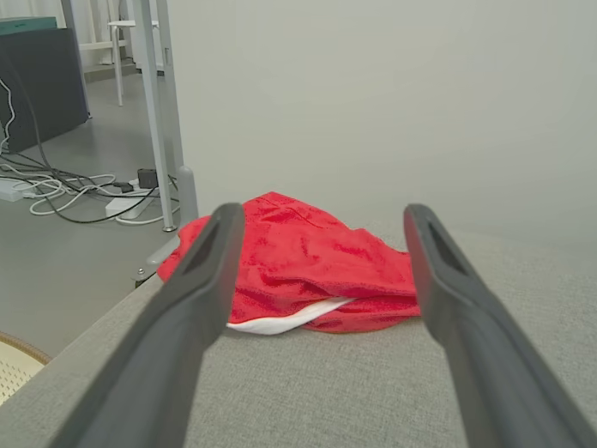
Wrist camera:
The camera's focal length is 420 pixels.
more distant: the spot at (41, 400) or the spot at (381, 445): The spot at (41, 400).
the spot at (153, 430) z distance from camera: 0.061 meters.
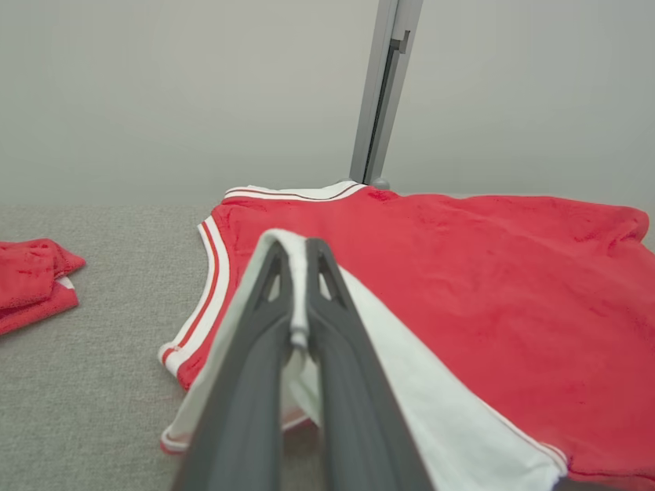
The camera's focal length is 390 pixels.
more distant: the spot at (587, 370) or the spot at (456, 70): The spot at (456, 70).
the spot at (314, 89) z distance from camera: 0.613 meters.
